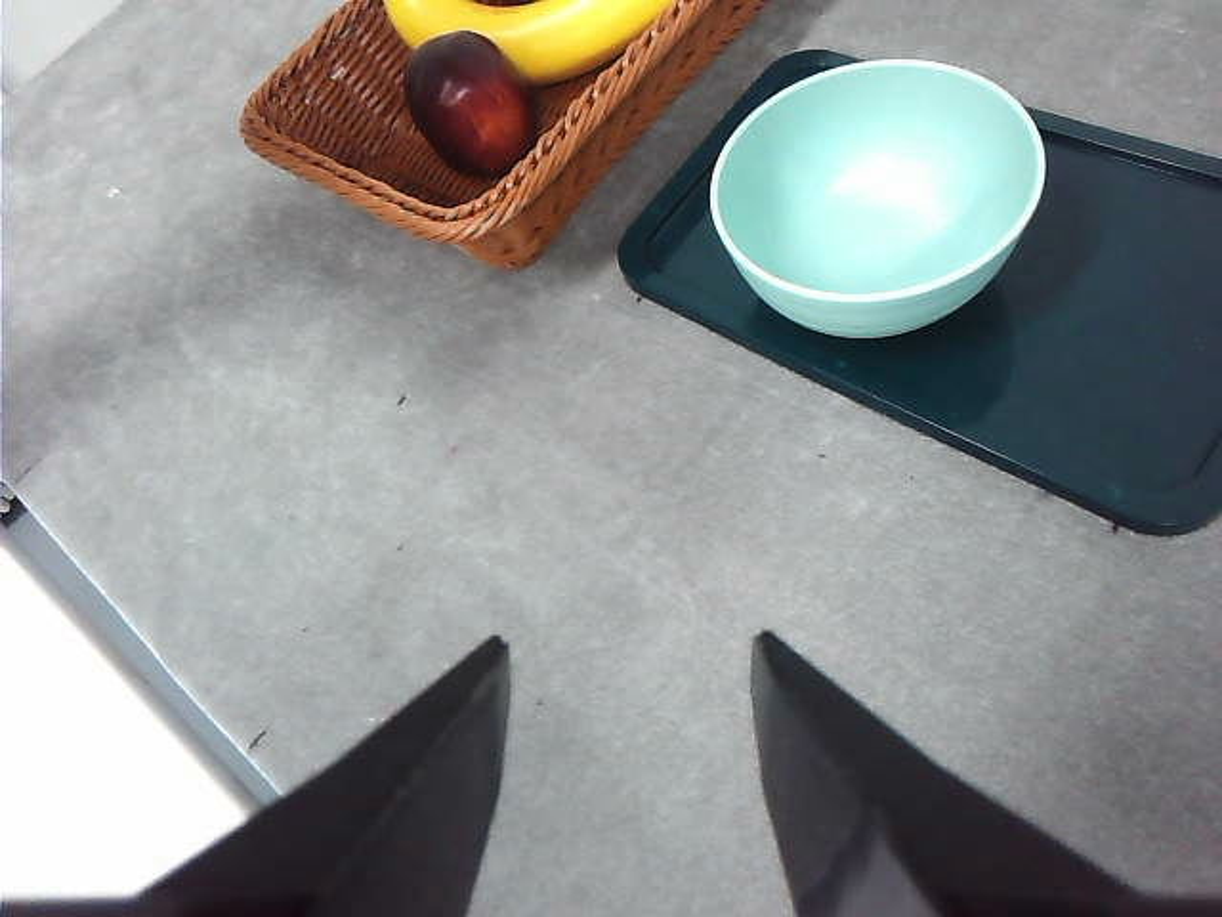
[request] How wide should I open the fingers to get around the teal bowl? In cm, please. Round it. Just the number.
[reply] 12
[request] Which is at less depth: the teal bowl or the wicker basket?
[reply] teal bowl
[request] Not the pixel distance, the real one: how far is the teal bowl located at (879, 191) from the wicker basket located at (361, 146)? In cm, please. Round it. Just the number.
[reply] 28
